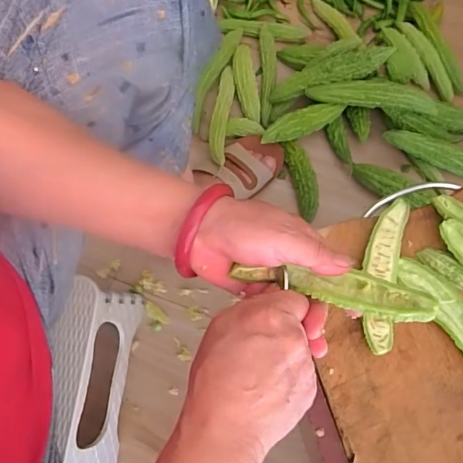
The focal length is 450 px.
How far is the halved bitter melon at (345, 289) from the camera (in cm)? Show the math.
Edge pixels: (235, 265), (430, 321)
True size ≈ 14.2 cm
Size in pixels = √((430 - 235)² + (321 - 265)²) = 203 px
Depth = focal length × true size / size in pixels = 450 × 14.2 / 203 = 31.5 cm
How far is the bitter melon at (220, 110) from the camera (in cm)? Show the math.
Edge pixels: (228, 65), (214, 161)
True size ≈ 16.0 cm
Size in pixels = √((228 - 214)² + (161 - 65)²) = 97 px
Depth = focal length × true size / size in pixels = 450 × 16.0 / 97 = 74.2 cm
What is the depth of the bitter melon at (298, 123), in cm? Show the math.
Edge pixels: (261, 137), (345, 107)
True size ≈ 13.9 cm
Size in pixels = √((345 - 261)² + (137 - 107)²) = 89 px
Depth = focal length × true size / size in pixels = 450 × 13.9 / 89 = 70.3 cm
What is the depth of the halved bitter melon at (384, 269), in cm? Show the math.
Edge pixels: (395, 200), (375, 355)
True size ≈ 14.9 cm
Size in pixels = √((395 - 375)² + (355 - 200)²) = 156 px
Depth = focal length × true size / size in pixels = 450 × 14.9 / 156 = 43.0 cm
